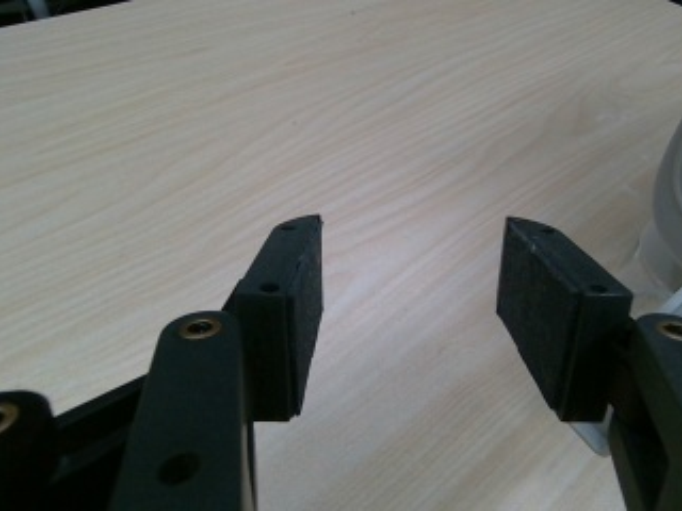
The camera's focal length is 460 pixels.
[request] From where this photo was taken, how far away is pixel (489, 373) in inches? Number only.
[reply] 8.0
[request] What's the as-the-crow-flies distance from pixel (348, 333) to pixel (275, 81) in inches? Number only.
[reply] 8.6
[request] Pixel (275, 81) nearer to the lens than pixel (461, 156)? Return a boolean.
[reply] False
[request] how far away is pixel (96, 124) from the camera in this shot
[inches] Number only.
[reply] 12.3
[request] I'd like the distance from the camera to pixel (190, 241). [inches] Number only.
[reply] 9.9
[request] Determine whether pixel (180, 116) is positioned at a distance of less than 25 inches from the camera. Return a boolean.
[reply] True
